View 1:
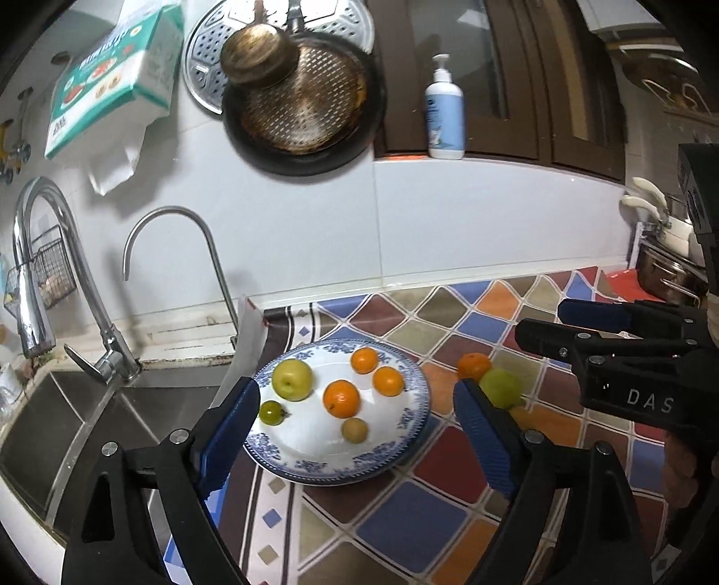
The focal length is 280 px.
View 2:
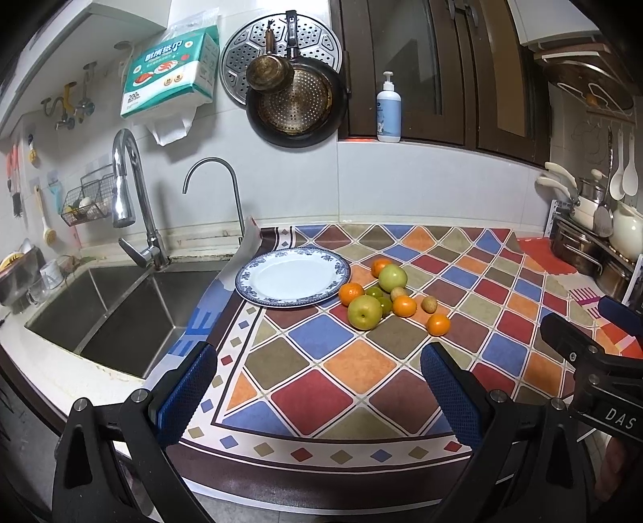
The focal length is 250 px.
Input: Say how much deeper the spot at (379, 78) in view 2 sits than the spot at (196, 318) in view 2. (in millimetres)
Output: 82
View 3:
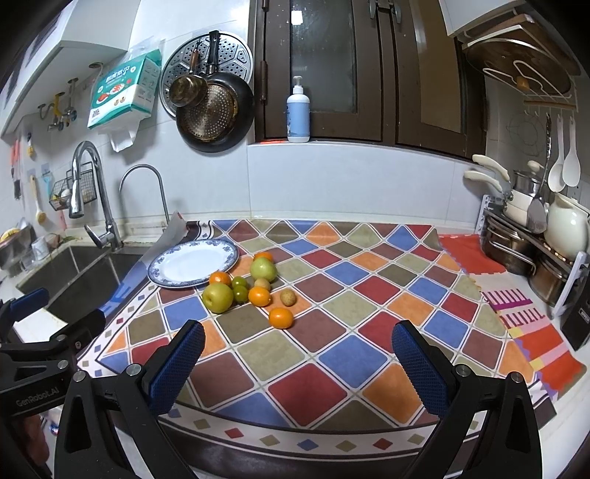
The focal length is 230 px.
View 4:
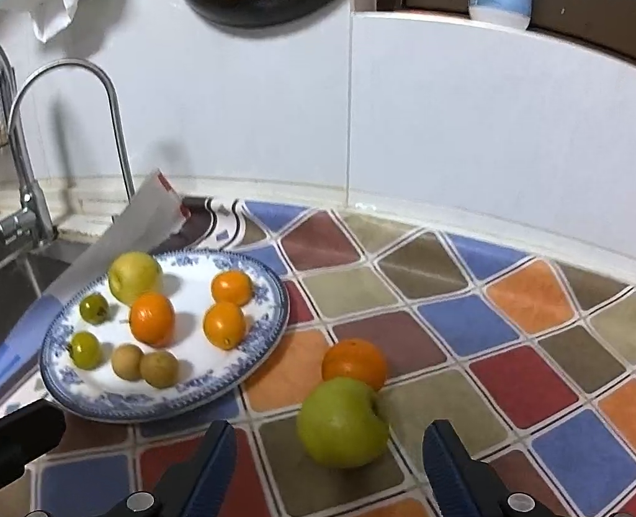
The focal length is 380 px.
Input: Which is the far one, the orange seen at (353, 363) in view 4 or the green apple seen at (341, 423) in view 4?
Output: orange
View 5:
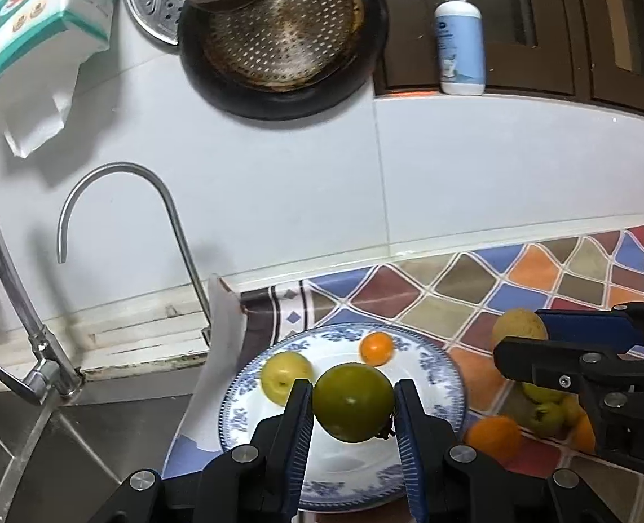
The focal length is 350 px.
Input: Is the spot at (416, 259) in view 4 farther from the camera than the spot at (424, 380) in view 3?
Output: yes
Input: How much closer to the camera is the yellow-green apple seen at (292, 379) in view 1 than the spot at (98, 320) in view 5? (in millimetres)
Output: 158
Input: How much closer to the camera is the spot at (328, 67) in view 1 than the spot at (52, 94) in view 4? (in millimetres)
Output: 243
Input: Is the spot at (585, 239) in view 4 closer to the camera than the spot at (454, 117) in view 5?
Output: yes
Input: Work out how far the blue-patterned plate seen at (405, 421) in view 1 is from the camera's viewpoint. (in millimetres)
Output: 259
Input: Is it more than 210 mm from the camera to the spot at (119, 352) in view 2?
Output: yes
